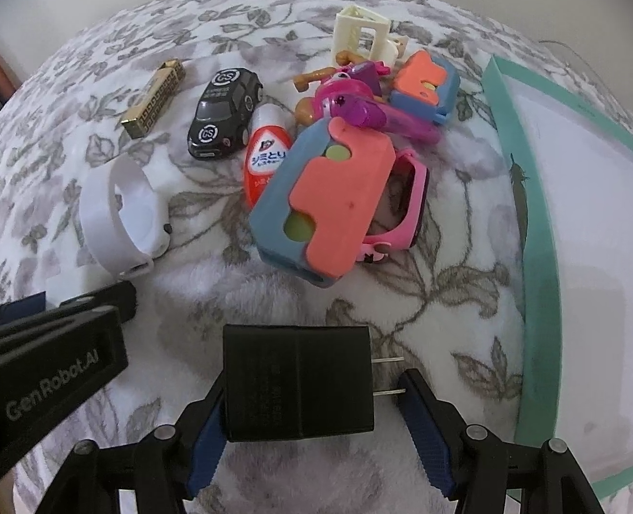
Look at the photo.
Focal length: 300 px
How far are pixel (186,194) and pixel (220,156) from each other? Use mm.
approx. 28 millimeters

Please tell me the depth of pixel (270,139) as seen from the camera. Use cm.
approx. 14.2 centimeters

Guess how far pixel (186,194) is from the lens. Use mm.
approx. 154 millimeters

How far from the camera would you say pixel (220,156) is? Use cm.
approx. 15.7 centimeters

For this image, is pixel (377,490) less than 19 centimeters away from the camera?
yep

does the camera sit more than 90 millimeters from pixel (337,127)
yep

